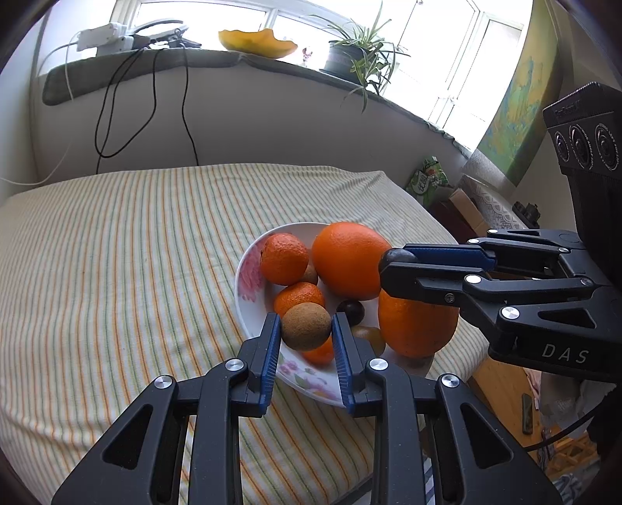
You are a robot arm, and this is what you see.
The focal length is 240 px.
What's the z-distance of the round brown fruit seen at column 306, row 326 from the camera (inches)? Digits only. 4.4
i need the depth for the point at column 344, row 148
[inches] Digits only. 24.2
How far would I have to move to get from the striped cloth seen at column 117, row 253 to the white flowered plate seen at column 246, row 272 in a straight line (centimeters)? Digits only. 14.0
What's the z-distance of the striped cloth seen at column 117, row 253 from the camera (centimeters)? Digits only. 17.8
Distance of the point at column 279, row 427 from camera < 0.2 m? yes
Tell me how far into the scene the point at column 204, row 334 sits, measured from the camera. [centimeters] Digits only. 15.8
